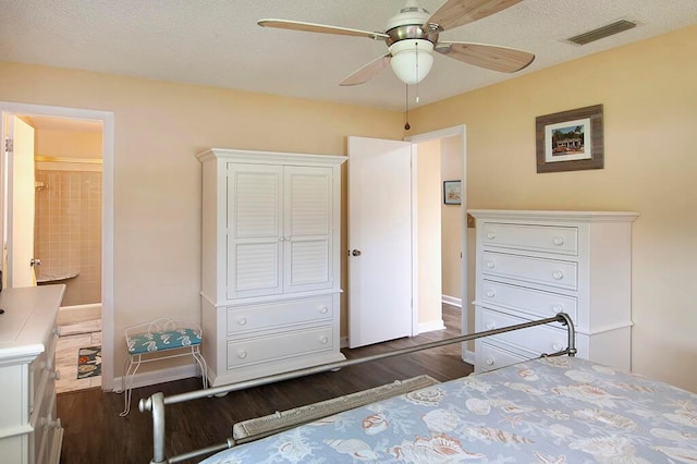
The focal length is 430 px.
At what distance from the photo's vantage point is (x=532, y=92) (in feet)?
10.9

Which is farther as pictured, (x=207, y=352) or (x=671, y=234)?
(x=207, y=352)

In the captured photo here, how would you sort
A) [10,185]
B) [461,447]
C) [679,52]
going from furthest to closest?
[10,185], [679,52], [461,447]

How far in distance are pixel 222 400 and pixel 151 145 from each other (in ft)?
6.67

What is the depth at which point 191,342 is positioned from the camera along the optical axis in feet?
10.2

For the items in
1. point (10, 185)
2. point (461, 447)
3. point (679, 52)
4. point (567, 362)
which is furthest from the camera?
point (10, 185)

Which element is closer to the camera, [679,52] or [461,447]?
[461,447]

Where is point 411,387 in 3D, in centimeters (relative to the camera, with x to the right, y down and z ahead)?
(47, 117, 320)

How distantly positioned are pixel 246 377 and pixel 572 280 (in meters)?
2.41

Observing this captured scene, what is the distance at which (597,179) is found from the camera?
2.93 metres

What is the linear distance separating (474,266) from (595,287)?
133 cm

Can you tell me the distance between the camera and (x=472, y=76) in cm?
339

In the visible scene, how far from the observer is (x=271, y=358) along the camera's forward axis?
11.2ft

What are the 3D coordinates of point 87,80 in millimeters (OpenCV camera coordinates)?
(-1932, -1125, 3148)

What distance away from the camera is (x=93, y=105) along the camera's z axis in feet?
10.4

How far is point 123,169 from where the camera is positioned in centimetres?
327

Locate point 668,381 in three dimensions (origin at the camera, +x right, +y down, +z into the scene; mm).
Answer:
(1966, 921, 2615)

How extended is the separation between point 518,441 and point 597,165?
2.36 m

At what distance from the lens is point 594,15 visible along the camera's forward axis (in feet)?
7.55

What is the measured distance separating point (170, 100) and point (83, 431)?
2.44 meters

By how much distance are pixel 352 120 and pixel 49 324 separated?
3284mm

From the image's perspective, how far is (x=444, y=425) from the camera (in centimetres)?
130

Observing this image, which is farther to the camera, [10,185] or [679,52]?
[10,185]
